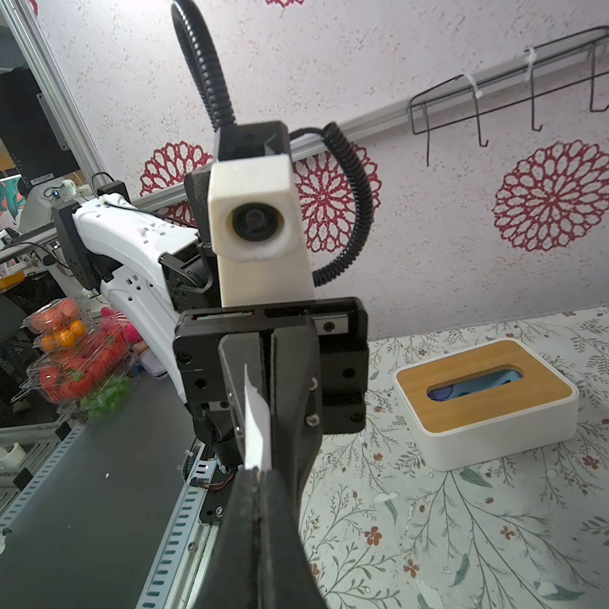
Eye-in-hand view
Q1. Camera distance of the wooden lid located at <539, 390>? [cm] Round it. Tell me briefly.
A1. The estimated depth of the wooden lid located at <539, 390> from the camera is 40 centimetres.

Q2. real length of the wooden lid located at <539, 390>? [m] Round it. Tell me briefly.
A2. The object referred to as the wooden lid located at <539, 390> is roughly 0.17 metres long.

